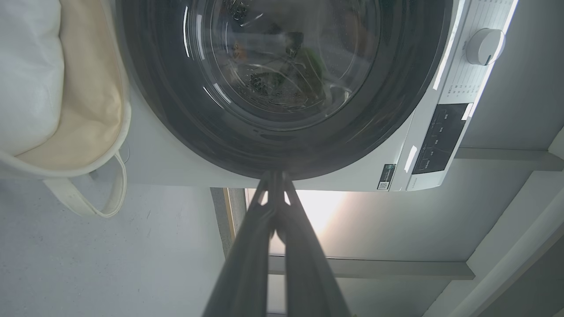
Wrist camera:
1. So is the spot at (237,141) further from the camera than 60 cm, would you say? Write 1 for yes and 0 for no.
0
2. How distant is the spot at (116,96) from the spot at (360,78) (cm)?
42.1 cm
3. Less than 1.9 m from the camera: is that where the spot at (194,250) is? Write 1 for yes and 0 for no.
1
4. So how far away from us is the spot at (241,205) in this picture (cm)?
157.1 cm
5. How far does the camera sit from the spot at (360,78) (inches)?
14.9 in
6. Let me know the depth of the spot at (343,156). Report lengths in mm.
405 mm
